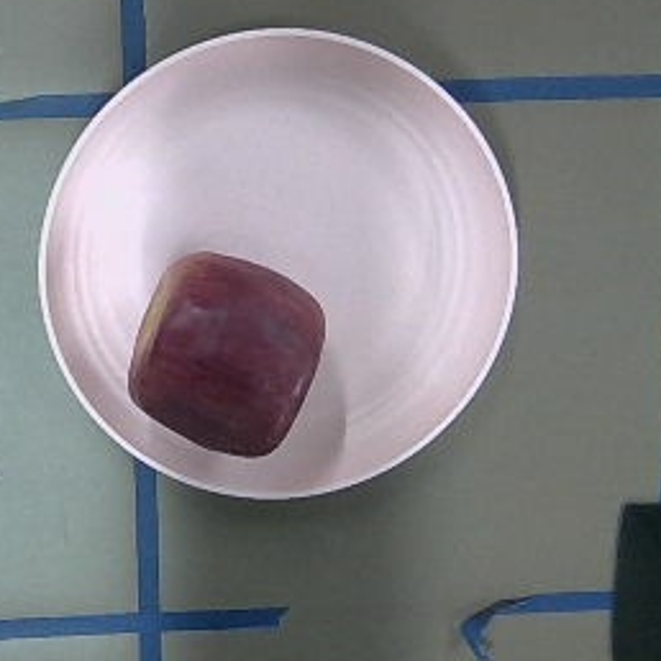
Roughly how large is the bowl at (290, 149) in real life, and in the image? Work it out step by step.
Actual size ~ 19.6 cm
Edge pixels: (39, 263), (516, 263)
Size in the image = 516 - 39 = 477 px
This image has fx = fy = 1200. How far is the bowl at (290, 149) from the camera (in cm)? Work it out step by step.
Depth = focal length * actual size / size in the image = 1200 * 19.6 / 477 = 49.3 cm
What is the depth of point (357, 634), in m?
0.56
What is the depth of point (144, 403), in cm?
45.9
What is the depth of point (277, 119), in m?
0.50
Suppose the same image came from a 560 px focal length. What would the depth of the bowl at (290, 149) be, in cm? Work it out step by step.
Depth = focal length * actual size / size in the image = 560 * 19.6 / 477 = 23.0 cm
